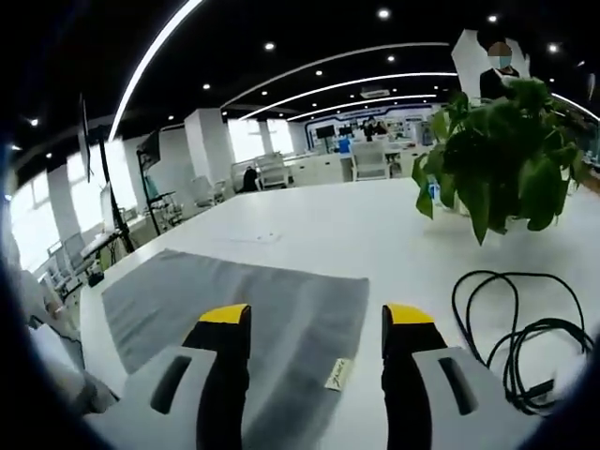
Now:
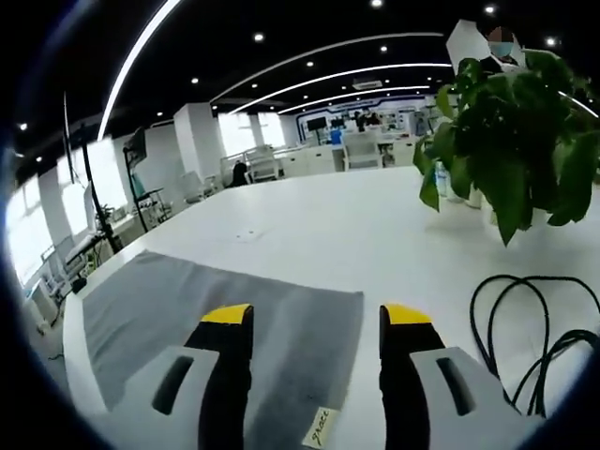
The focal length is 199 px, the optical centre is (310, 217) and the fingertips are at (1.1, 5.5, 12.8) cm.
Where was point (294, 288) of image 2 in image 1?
[312, 277]
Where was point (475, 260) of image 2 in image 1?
[461, 258]
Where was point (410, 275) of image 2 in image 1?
[405, 268]
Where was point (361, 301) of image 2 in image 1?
[367, 285]
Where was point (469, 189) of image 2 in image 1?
[453, 202]
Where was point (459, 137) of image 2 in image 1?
[446, 159]
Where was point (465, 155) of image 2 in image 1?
[452, 172]
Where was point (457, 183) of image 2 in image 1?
[445, 196]
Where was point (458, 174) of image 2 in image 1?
[447, 189]
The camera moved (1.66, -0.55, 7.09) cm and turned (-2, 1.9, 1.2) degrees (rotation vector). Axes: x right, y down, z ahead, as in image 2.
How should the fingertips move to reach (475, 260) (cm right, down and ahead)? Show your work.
In image 1: (461, 258)
Lens distortion: too large to triangulate
Depth by eye ≈ 20.5 cm
Right of the camera ≈ 23.7 cm
Down from the camera ≈ 6.1 cm
Offset = (right, down, depth) - fingertips = (23.7, 6.1, 20.5) - (1.1, 5.5, 12.8) = (22.6, 0.6, 7.7) cm
Between the fingers? no
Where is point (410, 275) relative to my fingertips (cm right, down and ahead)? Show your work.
In image 1: (405, 268)
Lens distortion: significant, but it mostly cancels in the depth
Without the rotation = (405, 268) rotated by (2, -1.9, -1.2) degrees = (397, 258)
Disparity in y = 258 - 275 = -17 px
Pixels from centre = 258 - 217 = 41 px
Depth = (focal length · move down - pixels from centre · move ahead) / disparity = (199 · (-0.55) - 41 · 7.09) / (-17) = (-109.45 - 290.69) / (-17) = -400.14 / (-17) = 23.5 cm
Right of the camera ≈ 13.4 cm
Down from the camera ≈ 7.7 cm
Offset = (right, down, depth) - fingertips = (13.4, 7.7, 23.5) - (1.1, 5.5, 12.8) = (12.3, 2.2, 10.7) cm
Between the fingers? no
